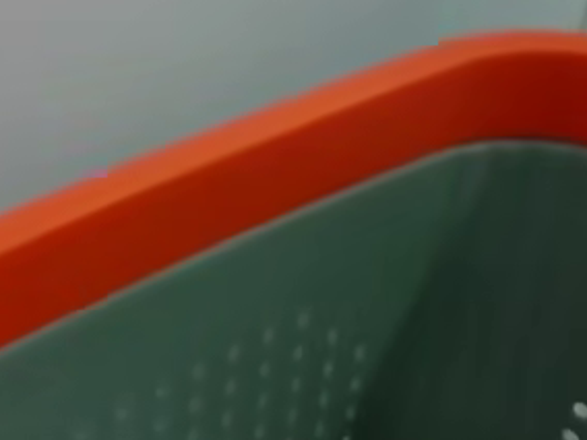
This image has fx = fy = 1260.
<question>How far does the camera sit from the spot at pixel (x=242, y=387) (millimetres)? No need to be exact.</question>
<answer>276 millimeters</answer>
<question>Which is the more faraway one, the spot at pixel (x=280, y=11) or the spot at pixel (x=178, y=315)?</question>
<answer>the spot at pixel (x=280, y=11)</answer>
<question>As seen in the photo, which lies farther from the camera: the spot at pixel (x=275, y=29) or the spot at pixel (x=189, y=160)?</question>
<answer>the spot at pixel (x=275, y=29)</answer>
<question>camera to the spot at pixel (x=515, y=244) distance pls
Use millimetres. No need to be exact.</question>
<answer>301 millimeters</answer>
<question>Please estimate how far the spot at pixel (x=189, y=160) lies from the spot at pixel (x=366, y=325). Use millimetres. No need to be exact.</question>
<answer>83 millimeters</answer>
<question>Along the viewing direction, how far away is the spot at pixel (x=366, y=325) (millimetres)? No need to be exact.</question>
<answer>298 millimeters</answer>
<question>what's the real distance the spot at pixel (x=515, y=244) to the spot at pixel (x=242, y=387)
Use millimetres. No need to be exact.</question>
<answer>74 millimeters</answer>
